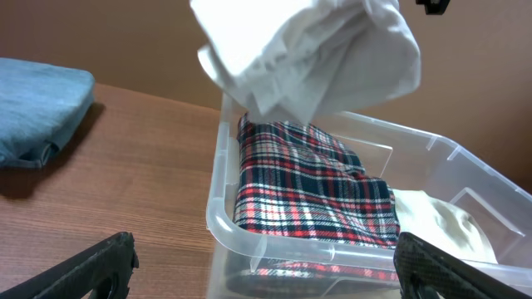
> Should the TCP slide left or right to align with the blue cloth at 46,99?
left
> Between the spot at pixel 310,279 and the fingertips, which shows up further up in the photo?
the fingertips
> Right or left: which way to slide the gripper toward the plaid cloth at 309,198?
right
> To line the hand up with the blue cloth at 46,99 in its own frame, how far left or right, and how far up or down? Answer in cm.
left 30.3 cm and down 2.6 cm
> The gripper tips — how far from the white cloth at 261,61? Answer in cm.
14.5 cm
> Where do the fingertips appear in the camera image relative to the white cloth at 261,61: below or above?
below
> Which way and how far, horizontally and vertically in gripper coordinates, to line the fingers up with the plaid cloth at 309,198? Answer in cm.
right 3.9 cm and down 7.6 cm
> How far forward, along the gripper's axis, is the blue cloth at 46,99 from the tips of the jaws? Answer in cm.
28.7 cm
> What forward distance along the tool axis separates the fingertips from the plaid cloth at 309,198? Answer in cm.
13.2 cm
